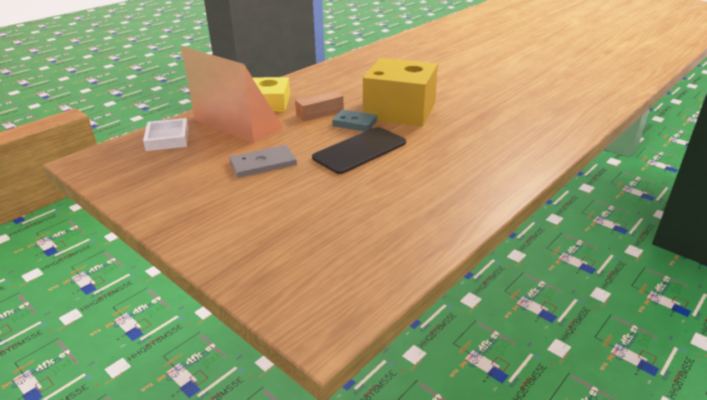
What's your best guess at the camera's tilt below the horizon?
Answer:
About 33 deg
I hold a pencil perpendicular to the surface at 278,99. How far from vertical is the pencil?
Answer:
About 90 deg
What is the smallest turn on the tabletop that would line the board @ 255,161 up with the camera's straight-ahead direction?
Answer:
About 67 deg
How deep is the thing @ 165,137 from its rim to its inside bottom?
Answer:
About 0.5 in
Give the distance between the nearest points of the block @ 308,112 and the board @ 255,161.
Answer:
About 4.2 in
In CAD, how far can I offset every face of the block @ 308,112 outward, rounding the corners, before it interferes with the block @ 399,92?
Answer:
About 1.7 in
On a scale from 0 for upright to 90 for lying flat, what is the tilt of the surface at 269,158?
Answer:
About 88 deg
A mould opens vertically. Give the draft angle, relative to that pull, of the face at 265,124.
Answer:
About 0 deg
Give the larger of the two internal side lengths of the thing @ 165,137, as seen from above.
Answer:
About 2.4 in
